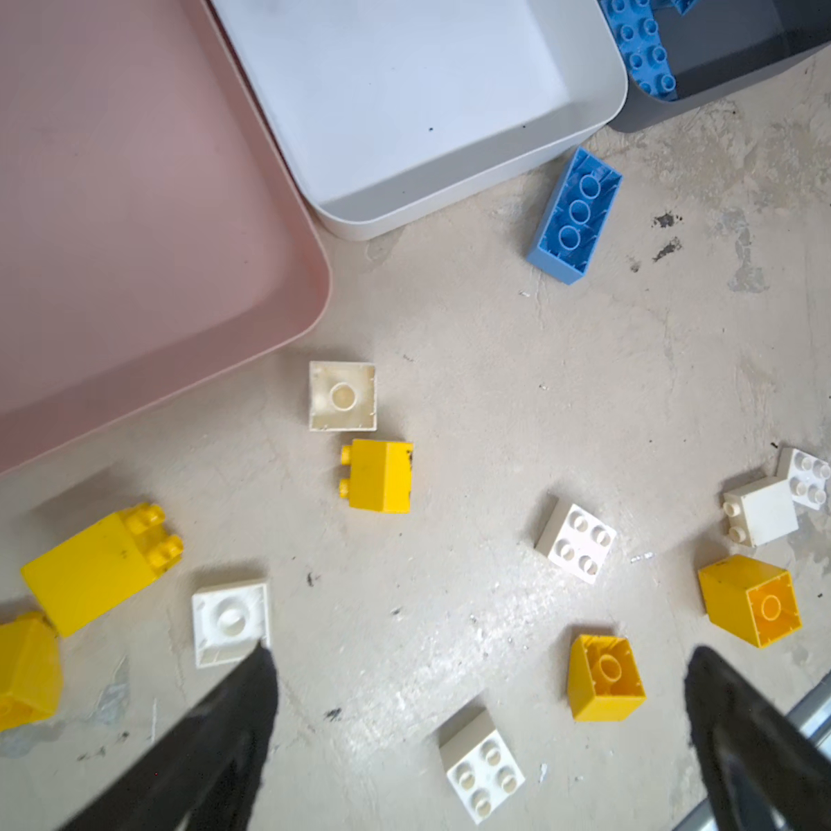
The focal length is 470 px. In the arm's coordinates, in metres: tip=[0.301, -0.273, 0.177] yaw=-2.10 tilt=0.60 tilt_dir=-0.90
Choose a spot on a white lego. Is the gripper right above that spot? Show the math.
White lego: pixel (486, 777)
Going straight down, the gripper lands at: (404, 528)
Error right in the picture ~ 0.041 m
Error up in the picture ~ -0.116 m
Picture right, in the arm's axes = (cos(yaw), sin(yaw)) = (cos(-2.10), sin(-2.10)) = (-0.505, -0.863)
Picture up, in the arm's axes = (-sin(yaw), cos(yaw)) = (0.863, -0.505)
Move = error right * picture right + error up * picture up = 0.041 * (-0.505, -0.863) + (-0.116) * (0.863, -0.505) = (-0.121, 0.023) m
Target = tip + move = (0.301, -0.273) + (-0.121, 0.023) = (0.180, -0.250) m
Length of the move = sqrt((-0.121)**2 + 0.023**2) = 0.123 m
Lined up (within 0.02 m)? 0.123 >= 0.02, so no
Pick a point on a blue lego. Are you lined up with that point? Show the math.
Blue lego: pixel (573, 220)
Going straight down, the gripper lands at: (404, 528)
Error right in the picture ~ 0.091 m
Error up in the picture ~ 0.160 m
Picture right, in the arm's axes = (cos(yaw), sin(yaw)) = (cos(-2.10), sin(-2.10)) = (-0.505, -0.863)
Picture up, in the arm's axes = (-sin(yaw), cos(yaw)) = (0.863, -0.505)
Move = error right * picture right + error up * picture up = 0.091 * (-0.505, -0.863) + 0.160 * (0.863, -0.505) = (0.092, -0.159) m
Target = tip + move = (0.301, -0.273) + (0.092, -0.159) = (0.393, -0.432) m
Length of the move = sqrt(0.092**2 + (-0.159)**2) = 0.184 m
Lined up (within 0.02 m)? 0.184 >= 0.02, so no
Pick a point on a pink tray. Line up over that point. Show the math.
Pink tray: pixel (84, 249)
Going straight down, the gripper lands at: (404, 528)
Error right in the picture ~ -0.151 m
Error up in the picture ~ 0.129 m
Picture right, in the arm's axes = (cos(yaw), sin(yaw)) = (cos(-2.10), sin(-2.10)) = (-0.505, -0.863)
Picture up, in the arm's axes = (-sin(yaw), cos(yaw)) = (0.863, -0.505)
Move = error right * picture right + error up * picture up = -0.151 * (-0.505, -0.863) + 0.129 * (0.863, -0.505) = (0.188, 0.065) m
Target = tip + move = (0.301, -0.273) + (0.188, 0.065) = (0.489, -0.208) m
Length of the move = sqrt(0.188**2 + 0.065**2) = 0.199 m
Already lined up (within 0.02 m)? 0.199 >= 0.02, so no
